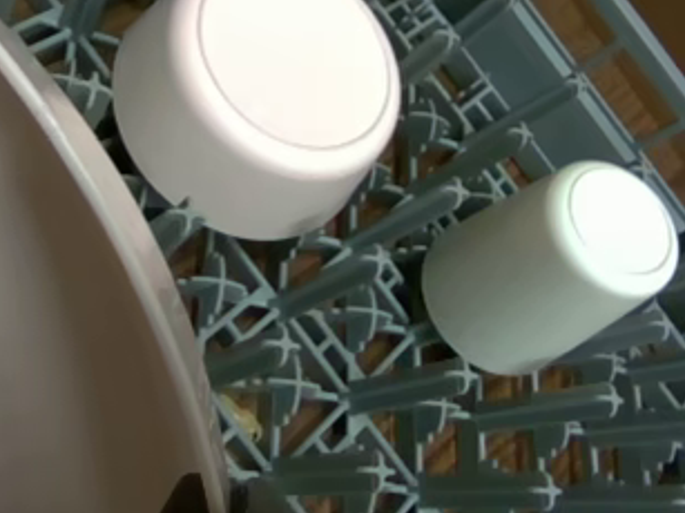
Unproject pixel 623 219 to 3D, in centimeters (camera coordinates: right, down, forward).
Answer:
(10.4, -1.4, 29.3)

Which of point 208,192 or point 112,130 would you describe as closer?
point 208,192

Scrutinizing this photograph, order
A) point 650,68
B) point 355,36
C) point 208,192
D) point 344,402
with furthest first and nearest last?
point 650,68 > point 344,402 > point 355,36 > point 208,192

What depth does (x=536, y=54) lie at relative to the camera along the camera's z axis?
0.40m

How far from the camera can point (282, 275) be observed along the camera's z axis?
330 mm

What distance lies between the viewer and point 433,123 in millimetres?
392

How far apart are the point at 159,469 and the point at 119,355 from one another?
1.8 centimetres

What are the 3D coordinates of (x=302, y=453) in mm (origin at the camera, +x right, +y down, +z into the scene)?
(-18, 84, 309)

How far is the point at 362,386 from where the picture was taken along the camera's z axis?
12.79 inches

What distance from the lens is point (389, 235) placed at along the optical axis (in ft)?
1.07

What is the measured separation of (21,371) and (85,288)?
21 millimetres

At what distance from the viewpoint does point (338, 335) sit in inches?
13.53

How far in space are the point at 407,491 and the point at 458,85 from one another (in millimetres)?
228

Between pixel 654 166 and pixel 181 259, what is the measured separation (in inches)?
10.53

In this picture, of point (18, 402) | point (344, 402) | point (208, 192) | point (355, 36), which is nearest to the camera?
point (18, 402)

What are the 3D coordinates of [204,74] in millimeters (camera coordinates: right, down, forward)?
(-49, -65, 252)

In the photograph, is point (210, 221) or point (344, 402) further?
point (344, 402)

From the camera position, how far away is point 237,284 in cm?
30.8

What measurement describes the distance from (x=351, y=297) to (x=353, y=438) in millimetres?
63

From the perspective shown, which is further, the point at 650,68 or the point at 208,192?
the point at 650,68

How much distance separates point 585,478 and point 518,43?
23.2 cm

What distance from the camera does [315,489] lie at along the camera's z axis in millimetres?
277

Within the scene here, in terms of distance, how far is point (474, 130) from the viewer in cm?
40.9
